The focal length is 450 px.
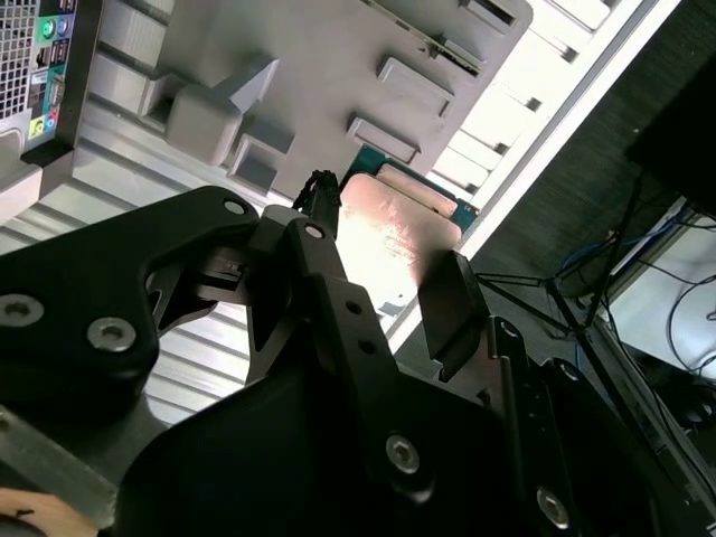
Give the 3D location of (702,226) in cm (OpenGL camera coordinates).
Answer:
(90.2, 10.0, -114.3)

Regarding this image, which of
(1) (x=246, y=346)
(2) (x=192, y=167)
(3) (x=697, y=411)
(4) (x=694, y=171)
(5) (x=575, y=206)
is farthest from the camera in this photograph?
(3) (x=697, y=411)

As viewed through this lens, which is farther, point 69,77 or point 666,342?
point 666,342

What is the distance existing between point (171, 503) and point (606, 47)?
14.92 inches

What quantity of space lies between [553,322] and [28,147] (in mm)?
1139

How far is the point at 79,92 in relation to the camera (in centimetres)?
31.8

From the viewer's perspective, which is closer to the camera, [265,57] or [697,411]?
[265,57]

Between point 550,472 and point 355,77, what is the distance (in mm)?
302

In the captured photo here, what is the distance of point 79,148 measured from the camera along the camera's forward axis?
1.178ft

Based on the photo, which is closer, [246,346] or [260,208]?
[260,208]

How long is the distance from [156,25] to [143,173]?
117 millimetres

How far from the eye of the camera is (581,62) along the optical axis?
0.319m

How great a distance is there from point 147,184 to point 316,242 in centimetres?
32.3

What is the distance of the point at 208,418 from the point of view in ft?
0.211

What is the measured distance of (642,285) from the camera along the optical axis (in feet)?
4.135

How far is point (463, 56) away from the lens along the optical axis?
0.956 ft

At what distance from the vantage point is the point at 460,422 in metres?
0.085

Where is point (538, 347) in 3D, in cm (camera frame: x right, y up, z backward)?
(66.1, -29.9, -160.2)

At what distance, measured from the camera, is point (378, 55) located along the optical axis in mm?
313

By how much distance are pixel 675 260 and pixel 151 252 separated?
4.781 ft

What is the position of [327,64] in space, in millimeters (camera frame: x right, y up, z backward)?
(-21, 144, -317)

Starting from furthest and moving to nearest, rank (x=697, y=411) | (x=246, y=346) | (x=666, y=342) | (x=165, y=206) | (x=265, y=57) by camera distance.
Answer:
(x=697, y=411) → (x=666, y=342) → (x=246, y=346) → (x=265, y=57) → (x=165, y=206)

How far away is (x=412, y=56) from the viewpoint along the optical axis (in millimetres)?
313
